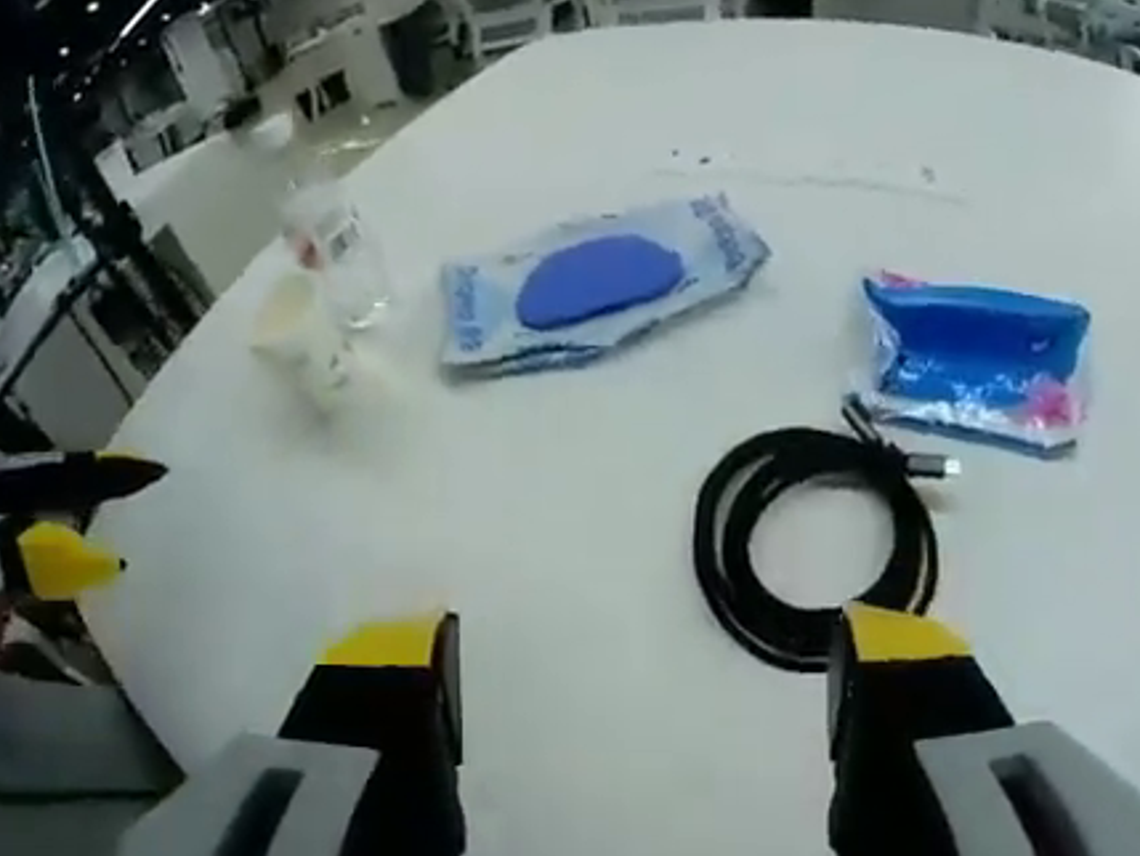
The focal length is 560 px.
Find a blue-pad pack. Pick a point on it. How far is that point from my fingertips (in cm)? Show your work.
Where the fingertips would meet: pixel (686, 608), depth ≈ 12.8 cm
Blue-pad pack: pixel (604, 280), depth ≈ 36.1 cm
Forward = object depth − fingertip depth = 36.1 − 12.8 = 23.3 cm
Right of the fingertips ≈ -3.4 cm
Down from the fingertips ≈ -11.9 cm
Distance = √(forward² + right² + down²) = √(23.3² + (-3.4)² + (-11.9)²) = 26.4 cm
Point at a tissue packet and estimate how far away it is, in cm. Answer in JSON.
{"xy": [976, 357], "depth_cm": 25.9}
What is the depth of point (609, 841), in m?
0.161
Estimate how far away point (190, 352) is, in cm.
45.5
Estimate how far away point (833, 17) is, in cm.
106.7
